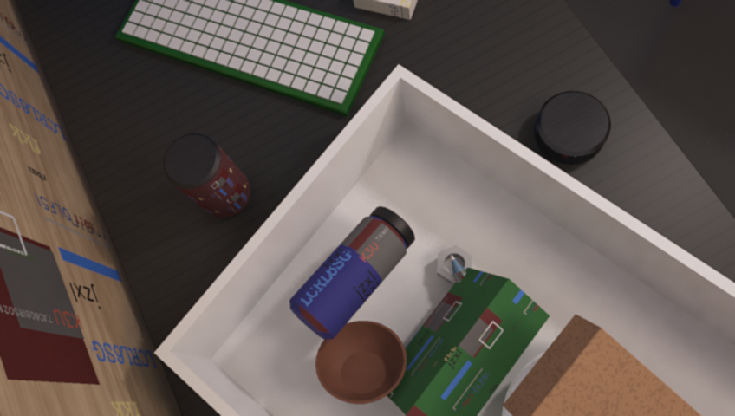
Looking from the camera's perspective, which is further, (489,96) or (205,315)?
(489,96)

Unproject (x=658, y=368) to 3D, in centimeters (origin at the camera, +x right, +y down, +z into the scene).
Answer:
(31.6, 17.5, 68.6)

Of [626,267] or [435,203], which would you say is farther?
[435,203]

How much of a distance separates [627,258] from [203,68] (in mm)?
592

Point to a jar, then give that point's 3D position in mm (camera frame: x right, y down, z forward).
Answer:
[352, 272], at (-16, 67, 654)

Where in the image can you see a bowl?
[361, 362]

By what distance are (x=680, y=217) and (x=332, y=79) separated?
1.496 feet

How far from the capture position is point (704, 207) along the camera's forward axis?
28.89 inches

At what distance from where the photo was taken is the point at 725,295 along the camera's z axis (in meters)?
0.599

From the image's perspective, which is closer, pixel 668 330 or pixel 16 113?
pixel 668 330

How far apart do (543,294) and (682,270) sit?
0.511ft

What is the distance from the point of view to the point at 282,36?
0.851 m

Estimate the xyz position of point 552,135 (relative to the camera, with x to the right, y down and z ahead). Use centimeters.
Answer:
(21.8, -8.5, 74.5)

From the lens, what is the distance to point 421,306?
736mm

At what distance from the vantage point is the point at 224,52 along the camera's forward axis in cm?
85.9

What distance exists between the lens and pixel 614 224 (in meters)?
0.633

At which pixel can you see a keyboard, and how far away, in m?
(261, 45), 0.851 m

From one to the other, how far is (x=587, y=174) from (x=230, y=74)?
477mm

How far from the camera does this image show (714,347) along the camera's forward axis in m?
0.685

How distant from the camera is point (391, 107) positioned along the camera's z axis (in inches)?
28.71

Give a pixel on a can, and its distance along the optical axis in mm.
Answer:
(572,127), 745 mm
